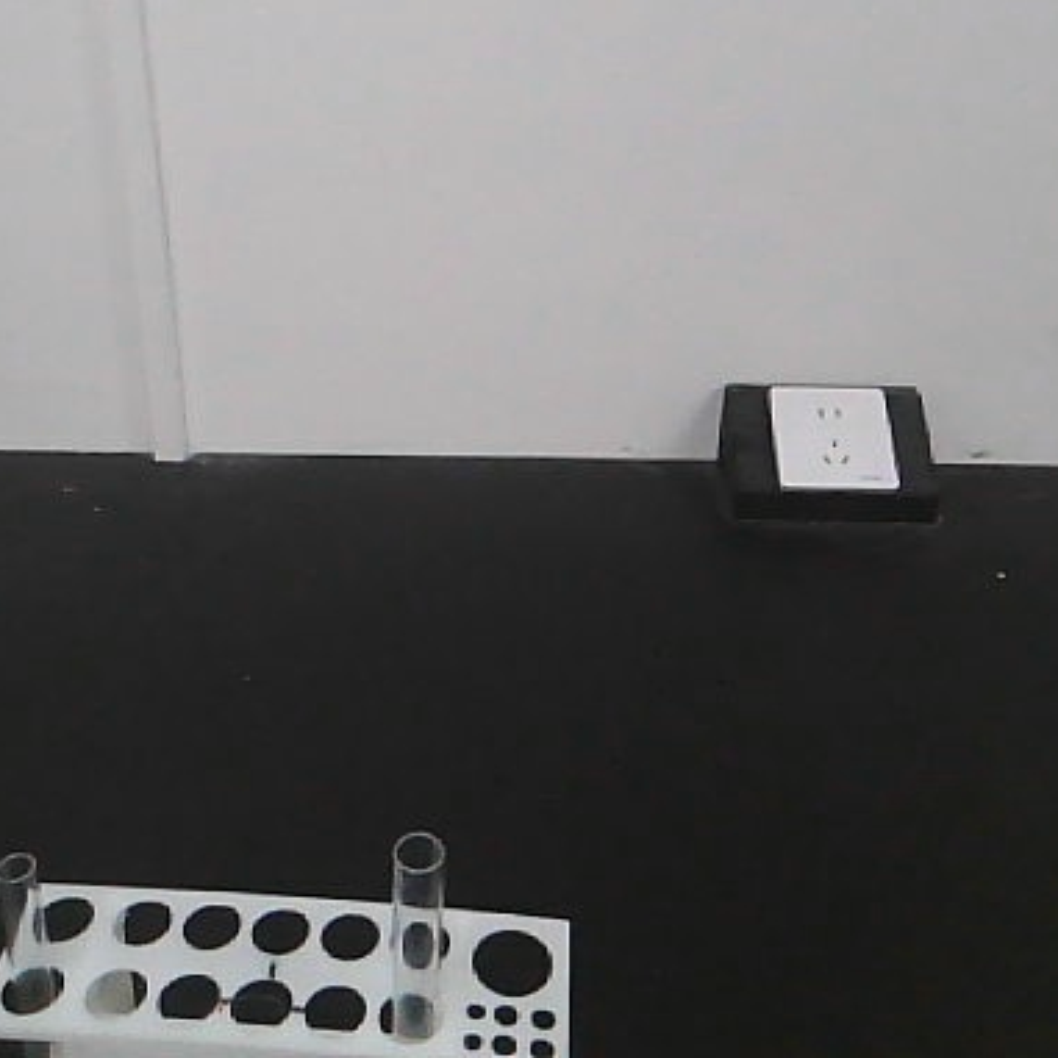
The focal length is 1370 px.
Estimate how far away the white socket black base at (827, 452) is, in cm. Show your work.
Real size: about 10.5 cm
Edges: (827, 384), (827, 520)
Size in pixels = 520 - 384 = 136 px
Depth = focal length * real size / size in pixels = 1370 * 10.5 / 136 = 105.8 cm
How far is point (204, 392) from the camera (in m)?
1.072
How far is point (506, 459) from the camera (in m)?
1.082
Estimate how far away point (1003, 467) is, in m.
1.081
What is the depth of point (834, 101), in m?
0.962
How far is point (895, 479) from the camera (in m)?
0.992
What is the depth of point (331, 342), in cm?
105.4
